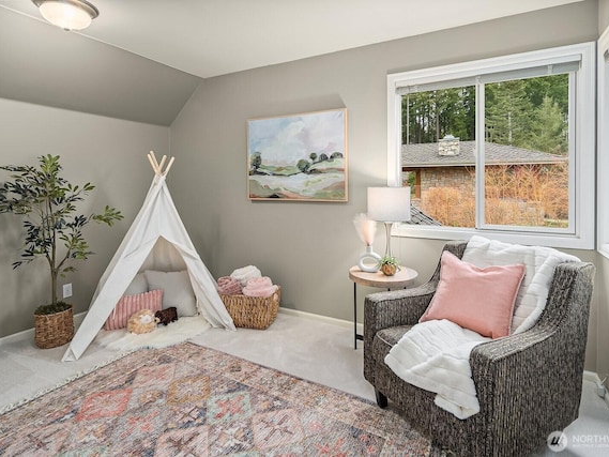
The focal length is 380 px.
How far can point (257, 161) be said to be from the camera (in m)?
3.92

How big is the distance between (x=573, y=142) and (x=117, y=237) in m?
4.15

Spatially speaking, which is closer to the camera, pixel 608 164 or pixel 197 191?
pixel 608 164

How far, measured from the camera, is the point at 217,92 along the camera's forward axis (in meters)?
4.16

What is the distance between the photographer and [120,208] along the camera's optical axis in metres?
4.07

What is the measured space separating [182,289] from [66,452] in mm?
1890

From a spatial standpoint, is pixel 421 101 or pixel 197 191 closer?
pixel 421 101

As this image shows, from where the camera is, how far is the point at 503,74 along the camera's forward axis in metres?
2.79

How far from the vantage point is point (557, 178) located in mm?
2698

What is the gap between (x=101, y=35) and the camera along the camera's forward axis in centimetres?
301

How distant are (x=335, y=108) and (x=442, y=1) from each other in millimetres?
1204

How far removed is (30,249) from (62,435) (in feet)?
5.88

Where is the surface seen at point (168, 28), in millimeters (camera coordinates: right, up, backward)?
(-1027, 1512, -2881)

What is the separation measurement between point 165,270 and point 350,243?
191 cm

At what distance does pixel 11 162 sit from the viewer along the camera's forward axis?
315 cm

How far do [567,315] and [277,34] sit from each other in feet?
8.94

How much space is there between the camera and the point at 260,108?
3.89 m

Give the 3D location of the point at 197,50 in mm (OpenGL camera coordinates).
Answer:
(-943, 1565, -3362)

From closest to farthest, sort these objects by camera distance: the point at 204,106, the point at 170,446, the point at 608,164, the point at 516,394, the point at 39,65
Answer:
the point at 516,394
the point at 170,446
the point at 608,164
the point at 39,65
the point at 204,106

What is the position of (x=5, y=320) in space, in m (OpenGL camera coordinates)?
(-2.48, -0.77, -3.17)

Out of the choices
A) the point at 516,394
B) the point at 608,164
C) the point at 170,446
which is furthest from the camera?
the point at 608,164

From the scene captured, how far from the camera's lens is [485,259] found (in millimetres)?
2322

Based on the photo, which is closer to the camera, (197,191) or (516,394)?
(516,394)
